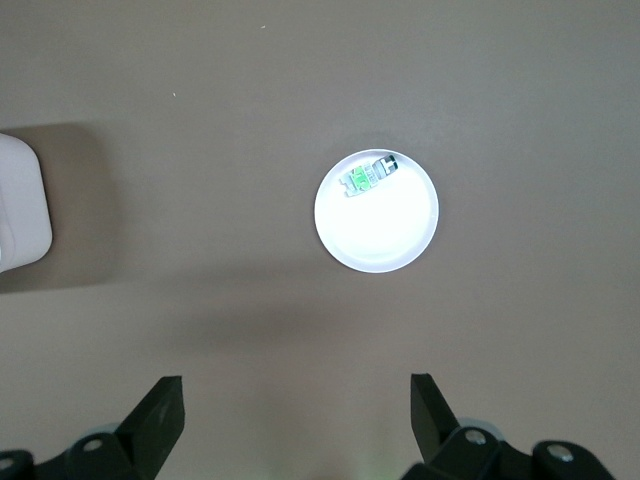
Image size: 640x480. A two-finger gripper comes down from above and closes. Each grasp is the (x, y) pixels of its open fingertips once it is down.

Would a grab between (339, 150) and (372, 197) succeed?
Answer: Yes

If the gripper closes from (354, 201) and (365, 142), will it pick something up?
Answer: Yes

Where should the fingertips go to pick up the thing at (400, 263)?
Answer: [[319, 174], [372, 195]]

